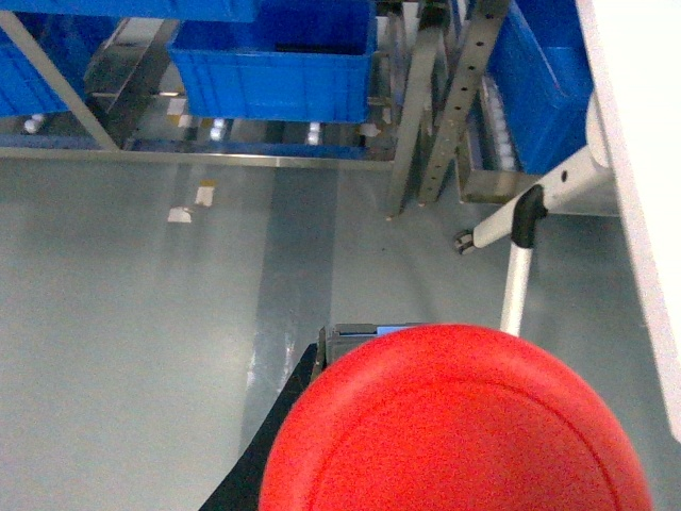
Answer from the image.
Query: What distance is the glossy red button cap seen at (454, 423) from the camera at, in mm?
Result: 76 mm.
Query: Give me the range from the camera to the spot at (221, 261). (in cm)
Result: 115.6 cm.
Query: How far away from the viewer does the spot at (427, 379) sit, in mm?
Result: 79 mm.
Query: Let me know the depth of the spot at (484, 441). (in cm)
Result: 7.4 cm.
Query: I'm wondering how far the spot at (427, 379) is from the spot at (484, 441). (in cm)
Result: 1.4 cm.
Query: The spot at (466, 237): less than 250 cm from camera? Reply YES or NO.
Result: YES.
